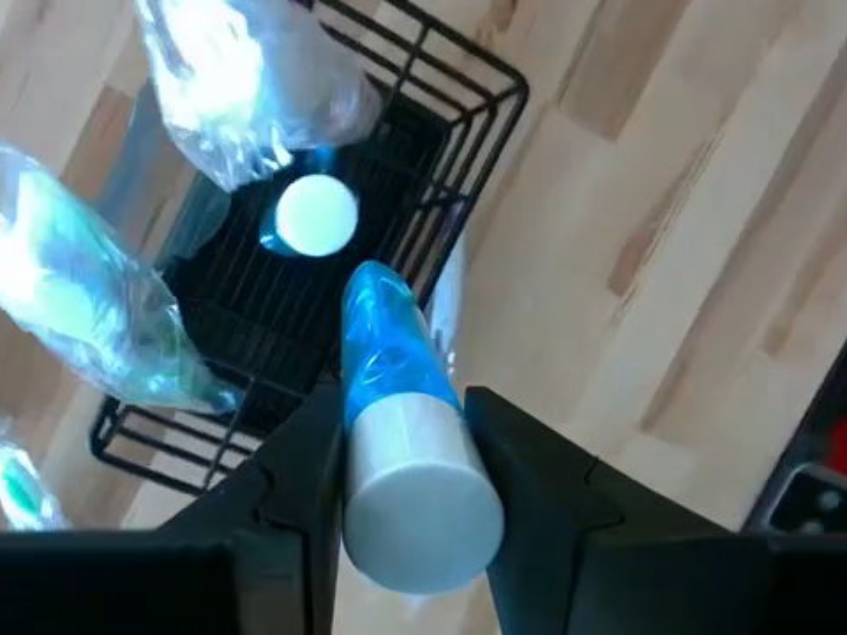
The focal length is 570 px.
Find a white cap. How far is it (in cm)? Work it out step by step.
Location: (424, 514)
Opposite edges: (424, 394), (424, 593)
Apparent span = 593 − 394 = 199 px
Actual span ≈ 2.8 cm
Depth = focal length × actual span ÷ apparent span = 570 × 2.8 ÷ 199 = 8.0 cm
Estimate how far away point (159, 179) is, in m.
0.253
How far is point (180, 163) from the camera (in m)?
0.254
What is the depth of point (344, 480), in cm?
8.1
